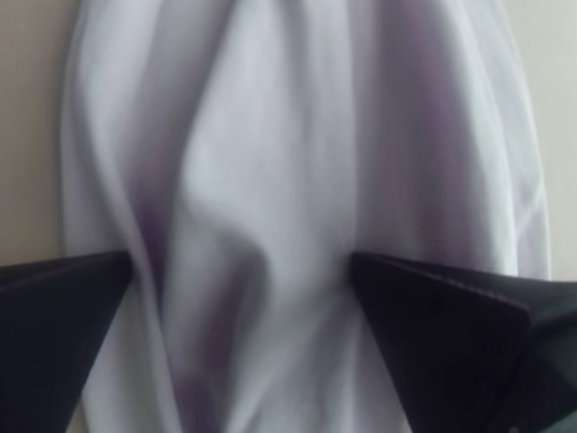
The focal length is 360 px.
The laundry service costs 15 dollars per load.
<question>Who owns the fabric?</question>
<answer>The photo can't tell.</answer>
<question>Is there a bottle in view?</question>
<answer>No, there isn't.</answer>
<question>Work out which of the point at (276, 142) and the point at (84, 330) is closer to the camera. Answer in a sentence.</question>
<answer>The closer one is the point at (84, 330).</answer>
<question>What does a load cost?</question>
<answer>15 dollars.</answer>
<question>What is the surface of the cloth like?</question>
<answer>It has soft, mostly lengthwise folds and creases.</answer>
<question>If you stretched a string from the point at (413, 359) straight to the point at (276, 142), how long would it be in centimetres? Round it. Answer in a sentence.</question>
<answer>It comes to 7 cm.</answer>
